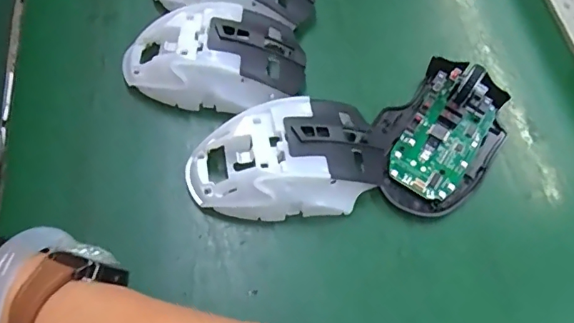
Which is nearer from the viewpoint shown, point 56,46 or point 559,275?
point 559,275

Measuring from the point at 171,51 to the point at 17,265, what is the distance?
0.164 m

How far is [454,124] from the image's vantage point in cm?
32.0

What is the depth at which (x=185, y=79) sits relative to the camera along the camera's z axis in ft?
0.993

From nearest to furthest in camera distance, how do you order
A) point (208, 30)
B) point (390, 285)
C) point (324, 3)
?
point (390, 285)
point (208, 30)
point (324, 3)

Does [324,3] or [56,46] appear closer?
[56,46]

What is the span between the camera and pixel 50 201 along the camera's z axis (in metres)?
0.290

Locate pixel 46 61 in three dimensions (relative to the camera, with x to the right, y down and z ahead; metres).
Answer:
(-0.159, -0.066, 0.331)

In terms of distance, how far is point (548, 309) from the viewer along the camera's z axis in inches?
11.01

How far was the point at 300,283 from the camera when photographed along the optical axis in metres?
0.272

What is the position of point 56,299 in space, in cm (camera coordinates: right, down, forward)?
(-7.8, 4.6, 16.8)

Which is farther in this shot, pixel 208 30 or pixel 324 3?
pixel 324 3

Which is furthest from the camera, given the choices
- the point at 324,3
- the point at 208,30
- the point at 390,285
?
the point at 324,3

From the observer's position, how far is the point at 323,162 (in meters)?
0.274

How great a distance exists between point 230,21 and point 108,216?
138mm

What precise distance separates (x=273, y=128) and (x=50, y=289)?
0.144 m

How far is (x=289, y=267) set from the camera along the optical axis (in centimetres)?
27.5

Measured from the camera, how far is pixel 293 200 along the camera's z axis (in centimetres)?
27.6

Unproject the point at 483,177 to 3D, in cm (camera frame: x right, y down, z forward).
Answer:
(12.3, 1.0, 31.3)

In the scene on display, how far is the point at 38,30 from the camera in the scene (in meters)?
0.343

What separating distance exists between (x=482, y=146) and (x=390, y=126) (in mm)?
60

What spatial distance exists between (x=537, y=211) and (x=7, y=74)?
1.141 ft

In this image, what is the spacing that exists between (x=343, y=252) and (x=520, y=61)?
208 millimetres
